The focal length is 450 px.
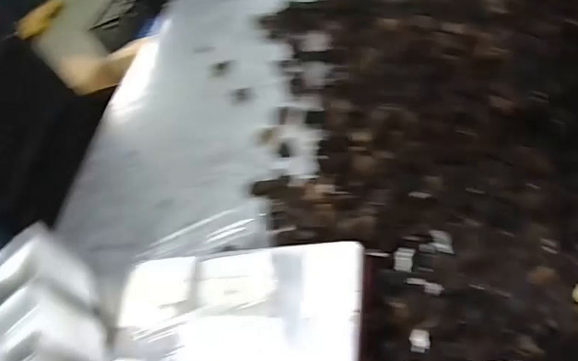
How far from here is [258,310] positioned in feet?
1.504

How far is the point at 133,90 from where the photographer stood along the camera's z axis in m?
1.072

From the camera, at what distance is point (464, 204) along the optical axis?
55.0 centimetres

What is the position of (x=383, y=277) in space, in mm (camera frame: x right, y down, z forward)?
(118, 117, 546)

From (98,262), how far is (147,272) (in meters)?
0.250

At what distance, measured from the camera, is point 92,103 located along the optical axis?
5.315ft

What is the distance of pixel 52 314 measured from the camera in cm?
54.3

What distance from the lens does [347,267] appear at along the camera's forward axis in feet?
1.480

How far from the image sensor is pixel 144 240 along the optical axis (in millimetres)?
731

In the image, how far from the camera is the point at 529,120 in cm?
49.0

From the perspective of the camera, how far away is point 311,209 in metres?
0.648

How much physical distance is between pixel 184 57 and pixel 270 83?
1.023 ft

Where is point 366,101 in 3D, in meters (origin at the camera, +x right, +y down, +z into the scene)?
(0.118, -0.122, 0.681)

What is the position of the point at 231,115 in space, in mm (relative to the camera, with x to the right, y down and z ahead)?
(-105, -124, 845)
